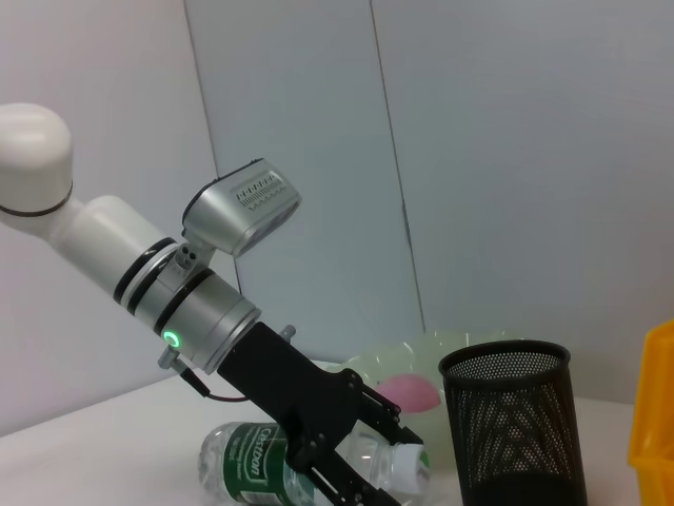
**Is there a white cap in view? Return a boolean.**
True

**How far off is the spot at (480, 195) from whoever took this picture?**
Around 0.629 m.

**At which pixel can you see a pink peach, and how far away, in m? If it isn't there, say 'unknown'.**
(409, 396), 0.528 m

